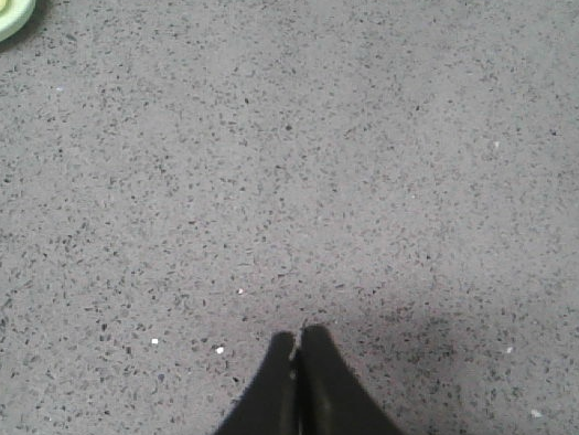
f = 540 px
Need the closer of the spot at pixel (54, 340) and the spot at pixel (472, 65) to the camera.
the spot at pixel (54, 340)

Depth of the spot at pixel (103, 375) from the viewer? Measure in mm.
roughly 225 millimeters

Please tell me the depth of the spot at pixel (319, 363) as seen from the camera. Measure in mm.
roughly 96 millimeters

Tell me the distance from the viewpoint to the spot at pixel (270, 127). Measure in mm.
roughly 283 millimeters

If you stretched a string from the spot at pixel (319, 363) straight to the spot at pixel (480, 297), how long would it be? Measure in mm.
roughly 182 millimeters

